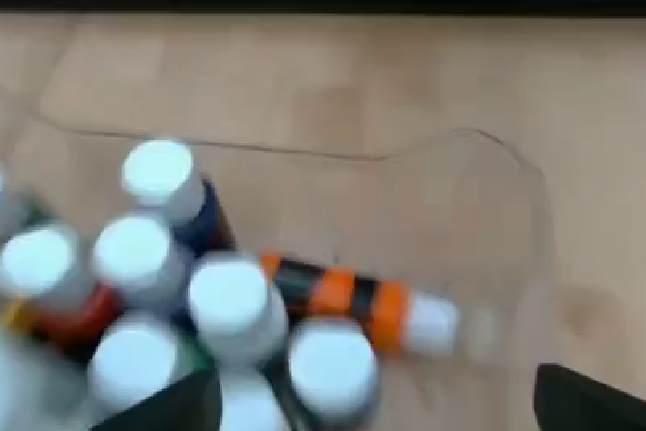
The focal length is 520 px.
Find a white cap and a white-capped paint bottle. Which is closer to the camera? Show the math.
White cap: at (159, 177), depth ≈ 19.1 cm
White-capped paint bottle: at (235, 303), depth ≈ 16.2 cm
Compare the depths: 16.2 < 19.1
Answer: white-capped paint bottle
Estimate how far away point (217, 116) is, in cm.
31.9
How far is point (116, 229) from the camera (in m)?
0.19
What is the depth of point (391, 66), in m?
0.33
